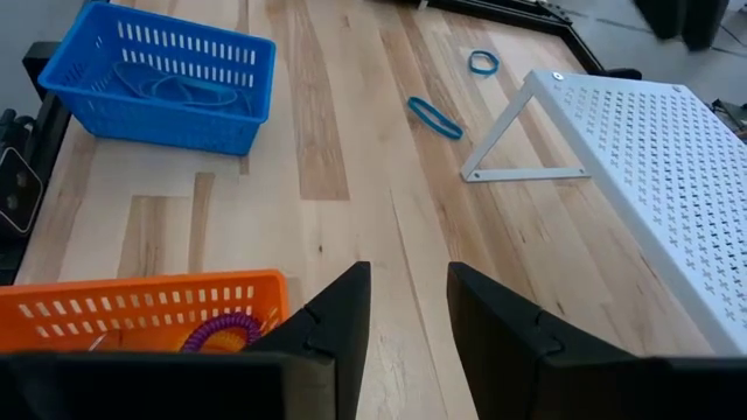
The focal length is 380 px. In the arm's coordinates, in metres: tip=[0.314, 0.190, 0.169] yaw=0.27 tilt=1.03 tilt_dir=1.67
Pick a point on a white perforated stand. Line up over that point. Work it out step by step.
White perforated stand: at (662, 156)
Spot straight below the gripper: (314, 400)
Offset right in the image ≈ 0.238 m
Offset up in the image ≈ 0.163 m
Image right, in the arm's axes = (cos(yaw), sin(yaw)) = (cos(0.27), sin(0.27)) = (0.964, 0.267)
Image up, in the arm's axes = (-sin(yaw), cos(yaw)) = (-0.267, 0.964)
Move = offset right × image right + offset up × image up = 0.238 × (0.964, 0.267) + 0.163 × (-0.267, 0.964) = (0.186, 0.221) m
Goal = tip + move = (0.314, 0.190) + (0.186, 0.221) = (0.500, 0.411) m
Distance to move = √(0.186² + 0.221²) = 0.289 m
Already lined up (within 0.02 m)? 0.289 ≥ 0.02, so no
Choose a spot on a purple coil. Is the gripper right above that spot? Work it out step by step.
Purple coil: at (237, 320)
Spot straight below the gripper: (314, 400)
Offset right in the image ≈ -0.058 m
Offset up in the image ≈ 0.039 m
Image right, in the arm's axes = (cos(yaw), sin(yaw)) = (cos(0.27), sin(0.27)) = (0.964, 0.267)
Image up, in the arm's axes = (-sin(yaw), cos(yaw)) = (-0.267, 0.964)
Move = offset right × image right + offset up × image up = -0.058 × (0.964, 0.267) + 0.039 × (-0.267, 0.964) = (-0.066, 0.022) m
Goal = tip + move = (0.314, 0.190) + (-0.066, 0.022) = (0.248, 0.212) m
Distance to move = √((-0.066)² + 0.022²) = 0.070 m
Lined up (within 0.02 m)? 0.070 ≥ 0.02, so no
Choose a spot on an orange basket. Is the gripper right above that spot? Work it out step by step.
Orange basket: at (141, 313)
Spot straight below the gripper: (314, 400)
Offset right in the image ≈ -0.112 m
Offset up in the image ≈ 0.034 m
Image right, in the arm's axes = (cos(yaw), sin(yaw)) = (cos(0.27), sin(0.27)) = (0.964, 0.267)
Image up, in the arm's axes = (-sin(yaw), cos(yaw)) = (-0.267, 0.964)
Move = offset right × image right + offset up × image up = -0.112 × (0.964, 0.267) + 0.034 × (-0.267, 0.964) = (-0.117, 0.003) m
Goal = tip + move = (0.314, 0.190) + (-0.117, 0.003) = (0.197, 0.193) m
Distance to move = √((-0.117)² + 0.003²) = 0.117 m
Lined up (within 0.02 m)? 0.117 ≥ 0.02, so no
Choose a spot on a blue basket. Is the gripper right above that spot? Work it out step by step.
Blue basket: at (172, 50)
Spot straight below the gripper: (314, 400)
Offset right in the image ≈ -0.169 m
Offset up in the image ≈ 0.279 m
Image right, in the arm's axes = (cos(yaw), sin(yaw)) = (cos(0.27), sin(0.27)) = (0.964, 0.267)
Image up, in the arm's axes = (-sin(yaw), cos(yaw)) = (-0.267, 0.964)
Move = offset right × image right + offset up × image up = -0.169 × (0.964, 0.267) + 0.279 × (-0.267, 0.964) = (-0.237, 0.224) m
Goal = tip + move = (0.314, 0.190) + (-0.237, 0.224) = (0.077, 0.414) m
Distance to move = √((-0.237)² + 0.224²) = 0.326 m
Lined up (within 0.02 m)? 0.326 ≥ 0.02, so no
